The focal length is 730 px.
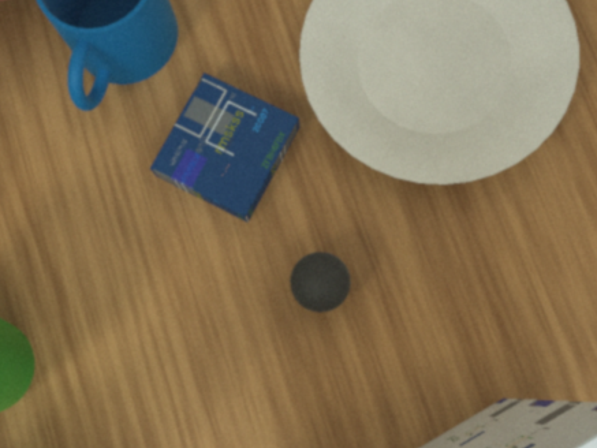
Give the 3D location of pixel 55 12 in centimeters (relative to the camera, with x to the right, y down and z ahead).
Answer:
(-16.5, -14.3, 49.7)

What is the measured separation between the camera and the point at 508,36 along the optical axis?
1.734 ft

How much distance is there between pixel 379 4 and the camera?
21.11 inches

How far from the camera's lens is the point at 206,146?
50.1 cm

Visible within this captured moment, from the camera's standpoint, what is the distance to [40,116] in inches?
20.96

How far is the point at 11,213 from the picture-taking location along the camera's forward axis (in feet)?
1.70

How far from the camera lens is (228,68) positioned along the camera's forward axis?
0.54 m

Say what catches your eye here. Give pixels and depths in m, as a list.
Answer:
- ball [320, 282]: 0.458 m
- box [226, 146]: 0.501 m
- plate [439, 56]: 0.528 m

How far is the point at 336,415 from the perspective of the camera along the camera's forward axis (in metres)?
0.48

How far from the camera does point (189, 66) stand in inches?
21.14

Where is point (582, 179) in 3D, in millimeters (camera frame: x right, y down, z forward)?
(194, -30, 508)
